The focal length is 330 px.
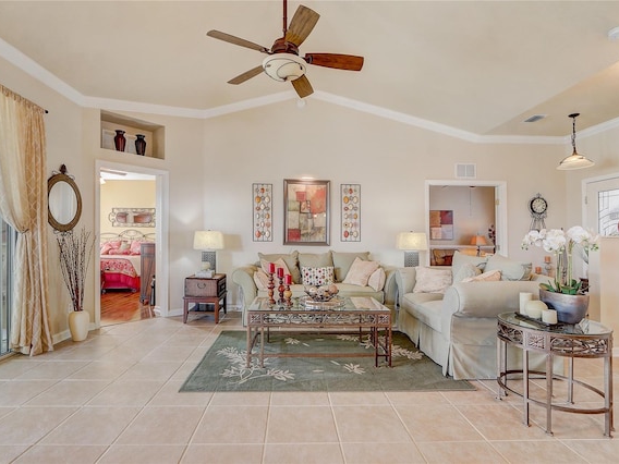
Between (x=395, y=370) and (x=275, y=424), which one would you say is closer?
(x=275, y=424)

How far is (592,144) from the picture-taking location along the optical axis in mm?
5200

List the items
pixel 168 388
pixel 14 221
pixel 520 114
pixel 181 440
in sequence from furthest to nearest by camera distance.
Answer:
pixel 520 114 → pixel 14 221 → pixel 168 388 → pixel 181 440

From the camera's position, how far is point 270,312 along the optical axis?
3086mm

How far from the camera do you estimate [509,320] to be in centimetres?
248

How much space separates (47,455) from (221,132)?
4.60 metres

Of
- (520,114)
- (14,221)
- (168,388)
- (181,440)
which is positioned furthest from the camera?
(520,114)

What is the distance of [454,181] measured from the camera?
18.4 ft

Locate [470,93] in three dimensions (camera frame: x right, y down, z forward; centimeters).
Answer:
(207, -179, 431)

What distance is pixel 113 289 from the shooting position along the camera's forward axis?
6913 mm

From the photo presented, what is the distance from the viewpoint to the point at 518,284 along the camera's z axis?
2872 millimetres

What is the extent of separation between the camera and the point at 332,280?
495cm

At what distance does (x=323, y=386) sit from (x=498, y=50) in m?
3.64

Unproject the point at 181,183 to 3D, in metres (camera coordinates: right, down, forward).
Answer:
(-2.03, -0.77, 5.18)

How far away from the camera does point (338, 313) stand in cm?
311

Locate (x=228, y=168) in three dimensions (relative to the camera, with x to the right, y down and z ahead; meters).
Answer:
(-1.34, -1.05, 5.40)

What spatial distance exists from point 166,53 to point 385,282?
398 centimetres

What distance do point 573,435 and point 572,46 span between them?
3.23 meters

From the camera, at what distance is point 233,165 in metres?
5.40

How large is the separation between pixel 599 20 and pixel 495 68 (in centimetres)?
96

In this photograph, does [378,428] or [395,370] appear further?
[395,370]

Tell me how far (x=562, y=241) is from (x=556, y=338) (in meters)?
0.74
